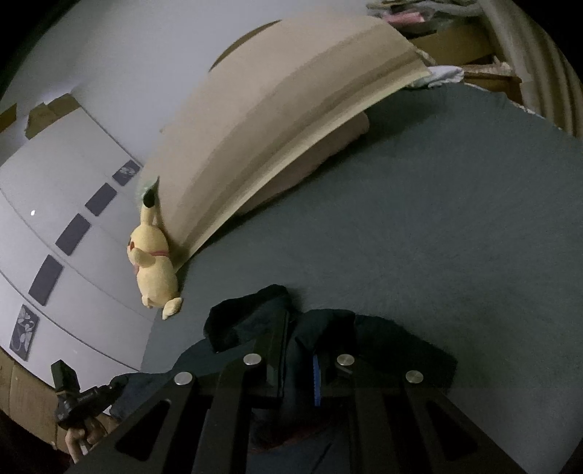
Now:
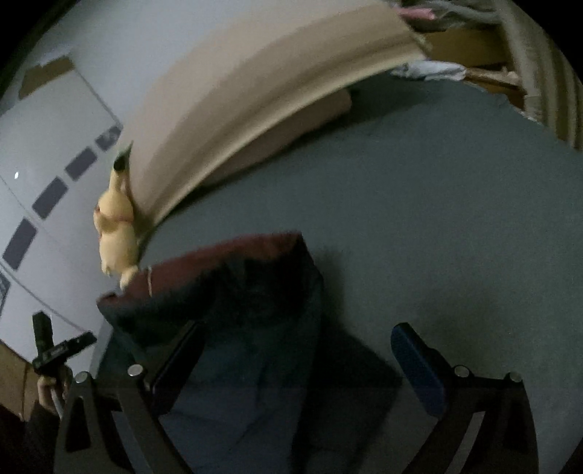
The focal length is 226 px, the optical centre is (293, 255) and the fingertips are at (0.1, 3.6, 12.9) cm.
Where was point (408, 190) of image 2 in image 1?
[433, 205]
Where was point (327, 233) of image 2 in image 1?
[364, 253]
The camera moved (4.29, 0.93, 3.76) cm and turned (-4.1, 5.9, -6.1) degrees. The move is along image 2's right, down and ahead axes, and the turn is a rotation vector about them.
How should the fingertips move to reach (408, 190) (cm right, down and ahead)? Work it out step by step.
Match in image 1: (433, 205)
Lens distortion: too large to triangulate
Depth ≈ 25.2 cm
Right of the camera ≈ 14.6 cm
Down from the camera ≈ -8.3 cm
Offset = (right, down, depth) − fingertips = (14.6, -8.3, 25.2) − (0.1, 3.6, 12.9) = (14.5, -11.9, 12.3) cm
Is that point where the fingertips would close? no
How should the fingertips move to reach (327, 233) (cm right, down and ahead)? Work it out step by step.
Match in image 1: (364, 253)
Lens distortion: too large to triangulate
Depth ≈ 27.4 cm
Right of the camera = (x − centre x) × depth / focal length = (327 − 293) × 27.4 / 226 = 4.1 cm
Down from the camera = (y − centre y) × depth / focal length = (233 − 255) × 27.4 / 226 = -2.7 cm
Offset = (right, down, depth) − fingertips = (4.1, -2.7, 27.4) − (0.1, 3.6, 12.9) = (4.0, -6.3, 14.5) cm
Is that point where the fingertips would close? no
